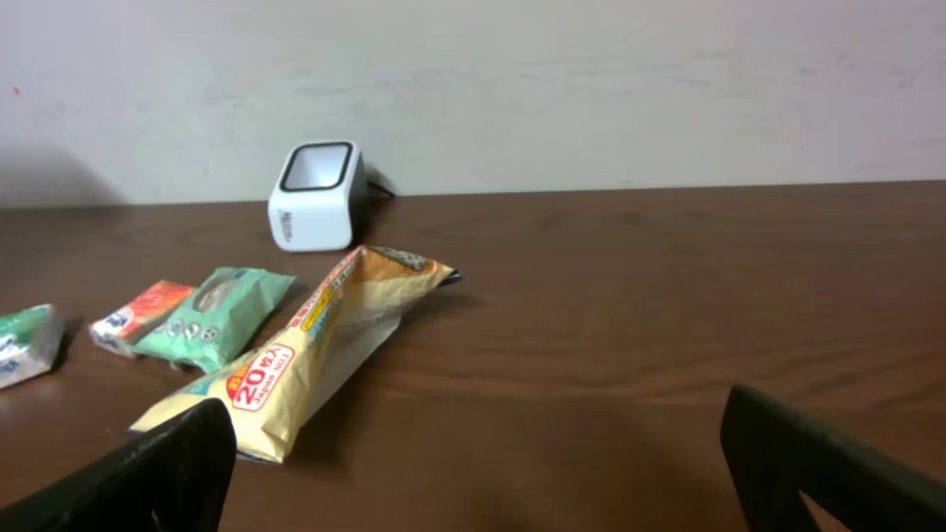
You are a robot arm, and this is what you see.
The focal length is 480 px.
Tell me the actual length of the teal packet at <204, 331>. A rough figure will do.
around 10 centimeters

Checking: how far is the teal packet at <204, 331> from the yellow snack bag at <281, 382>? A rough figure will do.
around 15 centimeters

